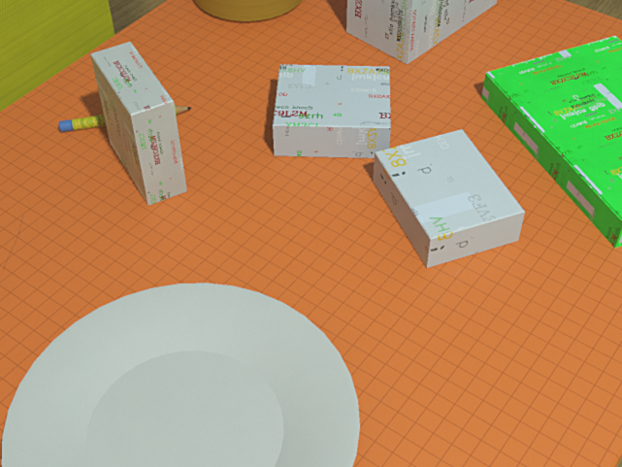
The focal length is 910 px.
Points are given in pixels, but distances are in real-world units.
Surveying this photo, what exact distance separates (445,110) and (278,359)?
26.7 centimetres

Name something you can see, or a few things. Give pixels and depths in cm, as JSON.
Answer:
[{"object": "box", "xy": [140, 121], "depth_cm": 57.4}, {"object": "plate", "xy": [182, 420], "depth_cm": 50.4}, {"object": "book", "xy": [604, 134], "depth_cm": 63.5}]

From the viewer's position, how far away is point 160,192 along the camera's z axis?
24.50 inches

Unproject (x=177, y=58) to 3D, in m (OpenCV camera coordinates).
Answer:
(-0.109, -0.142, 0.742)

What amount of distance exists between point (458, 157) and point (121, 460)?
29.4 centimetres

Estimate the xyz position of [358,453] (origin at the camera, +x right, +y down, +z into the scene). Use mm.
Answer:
(26, 120, 493)

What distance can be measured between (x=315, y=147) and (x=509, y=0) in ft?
0.87

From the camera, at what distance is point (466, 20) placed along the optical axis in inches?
30.23

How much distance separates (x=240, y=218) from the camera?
0.62 m

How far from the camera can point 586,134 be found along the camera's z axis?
25.02 inches

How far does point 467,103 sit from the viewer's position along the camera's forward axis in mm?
699

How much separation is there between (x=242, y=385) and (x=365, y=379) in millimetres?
71

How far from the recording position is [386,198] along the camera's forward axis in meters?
0.62

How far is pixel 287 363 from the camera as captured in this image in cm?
52.2

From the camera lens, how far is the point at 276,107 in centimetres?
65.1
